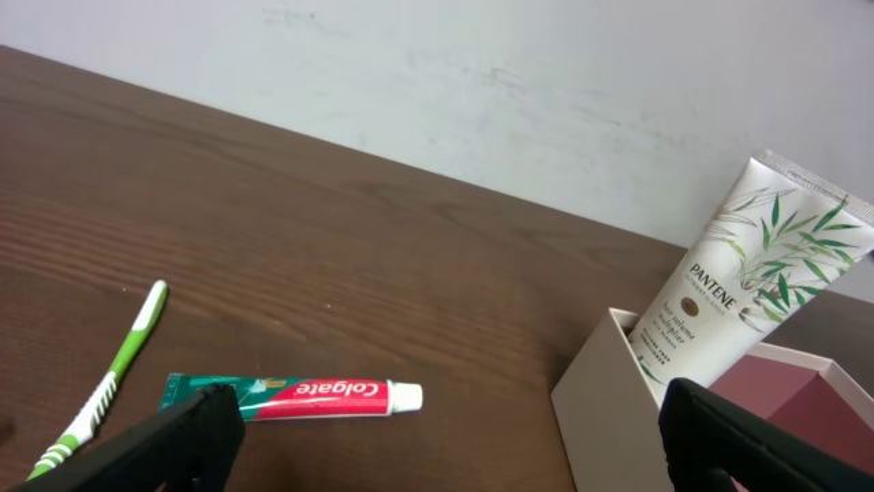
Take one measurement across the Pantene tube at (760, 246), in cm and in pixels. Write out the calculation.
True size ≈ 12.9 cm
Edges: (634, 351), (834, 186)
Size in the image = √((834 − 634)² + (351 − 186)²) = 259 px
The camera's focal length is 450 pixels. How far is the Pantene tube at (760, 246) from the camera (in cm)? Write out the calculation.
Distance from the camera = focal length × true size / size in the image = 450 × 12.9 / 259 = 22.4 cm
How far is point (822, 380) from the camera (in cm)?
32.2
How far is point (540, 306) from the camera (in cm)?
43.1
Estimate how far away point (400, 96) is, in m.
0.565
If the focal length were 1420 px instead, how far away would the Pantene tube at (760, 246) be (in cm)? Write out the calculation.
Distance from the camera = focal length × true size / size in the image = 1420 × 12.9 / 259 = 70.7 cm
